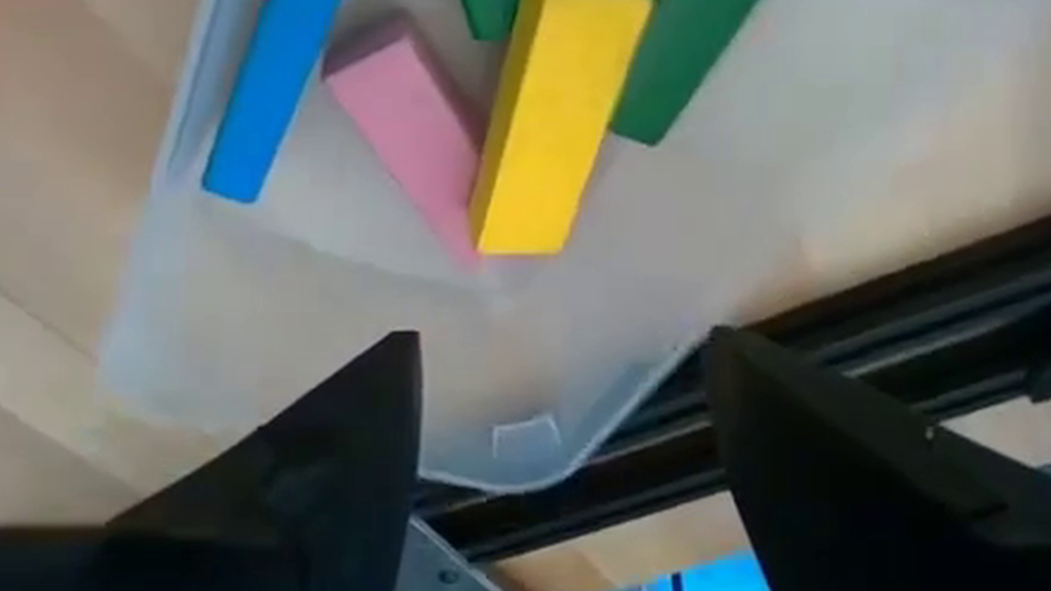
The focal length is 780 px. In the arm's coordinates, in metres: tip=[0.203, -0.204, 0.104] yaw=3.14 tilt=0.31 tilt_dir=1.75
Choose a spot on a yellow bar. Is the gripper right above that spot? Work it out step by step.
Yellow bar: at (554, 101)
Where the gripper would land: (511, 86)
Offset right in the picture: about 0.010 m
Offset up in the picture: about -0.005 m
Picture right, in the arm's axes = (cos(yaw), sin(yaw)) = (cos(3.14), sin(3.14)) = (-1.000, 0.002)
Picture up, in the arm's axes = (-sin(yaw), cos(yaw)) = (-0.002, -1.000)
Move = offset right * picture right + offset up * picture up = 0.010 * (-1.000, 0.002) + (-0.005) * (-0.002, -1.000) = (-0.010, 0.005) m
New position = tip + move = (0.203, -0.204) + (-0.010, 0.005) = (0.193, -0.199) m
Distance to move = sqrt((-0.010)^2 + 0.005^2) = 0.011 m
Lined up (within 0.02 m)? 0.011 < 0.02, so yes
